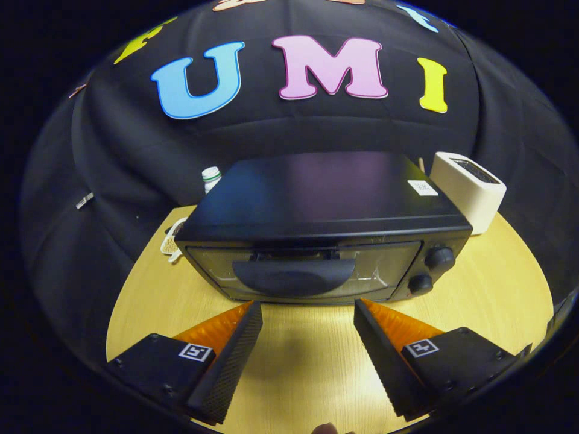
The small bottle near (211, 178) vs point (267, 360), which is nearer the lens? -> Point (267, 360)
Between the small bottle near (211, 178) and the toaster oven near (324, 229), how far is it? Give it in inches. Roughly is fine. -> 13 inches
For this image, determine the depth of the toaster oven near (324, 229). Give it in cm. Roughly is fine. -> 16 centimeters
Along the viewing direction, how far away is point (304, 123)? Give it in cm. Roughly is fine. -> 64 centimeters
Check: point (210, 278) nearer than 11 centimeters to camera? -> No
